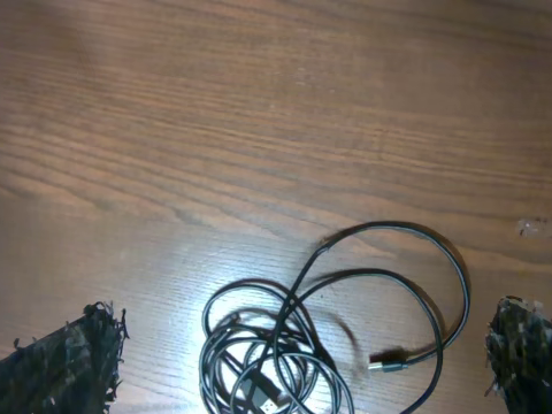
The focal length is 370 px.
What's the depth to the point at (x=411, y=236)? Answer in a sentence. It's roughly 0.328 meters from the lens.
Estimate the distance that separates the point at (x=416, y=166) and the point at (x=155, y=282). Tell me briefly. 0.267 meters or so.
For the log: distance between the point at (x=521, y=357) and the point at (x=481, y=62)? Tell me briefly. About 0.304 meters.
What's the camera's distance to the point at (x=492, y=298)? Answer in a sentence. It's roughly 0.322 meters from the lens.
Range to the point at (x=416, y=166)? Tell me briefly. 0.321 meters from the camera.
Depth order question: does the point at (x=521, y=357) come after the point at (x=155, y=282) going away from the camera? No
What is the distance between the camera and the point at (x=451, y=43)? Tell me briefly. About 0.307 meters from the camera.
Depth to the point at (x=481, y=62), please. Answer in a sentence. I'd estimate 0.305 meters.
